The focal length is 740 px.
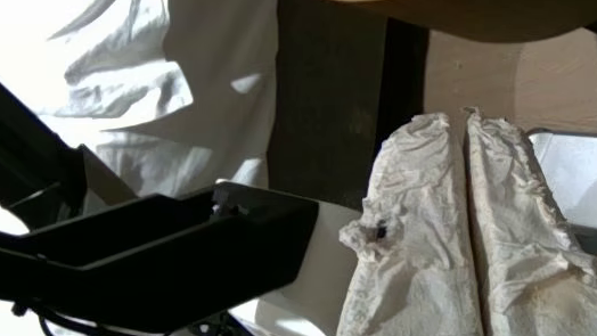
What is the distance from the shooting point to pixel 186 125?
0.947 meters

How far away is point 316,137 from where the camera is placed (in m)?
1.078

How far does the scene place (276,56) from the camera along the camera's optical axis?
3.367 feet

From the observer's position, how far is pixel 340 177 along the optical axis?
3.645 ft

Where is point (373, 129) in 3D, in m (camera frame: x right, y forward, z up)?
(0.120, 1.149, 0.060)

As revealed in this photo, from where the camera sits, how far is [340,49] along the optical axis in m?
1.094

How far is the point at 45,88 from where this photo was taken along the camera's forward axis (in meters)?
0.893

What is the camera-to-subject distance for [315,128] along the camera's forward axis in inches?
42.38

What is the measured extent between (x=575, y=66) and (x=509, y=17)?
0.623m

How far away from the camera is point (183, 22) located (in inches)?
36.93

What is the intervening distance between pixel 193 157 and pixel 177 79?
0.387 feet

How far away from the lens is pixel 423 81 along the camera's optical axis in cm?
125.6

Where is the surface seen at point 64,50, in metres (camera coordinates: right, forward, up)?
(-0.261, 0.869, 0.132)

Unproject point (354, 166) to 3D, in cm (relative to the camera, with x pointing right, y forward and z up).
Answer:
(9.0, 113.2, 0.1)
